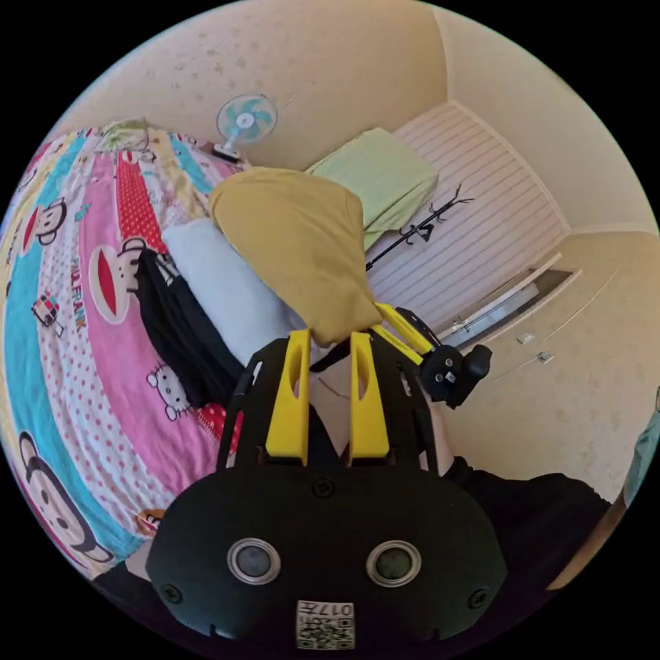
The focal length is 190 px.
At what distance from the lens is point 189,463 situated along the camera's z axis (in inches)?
8.32
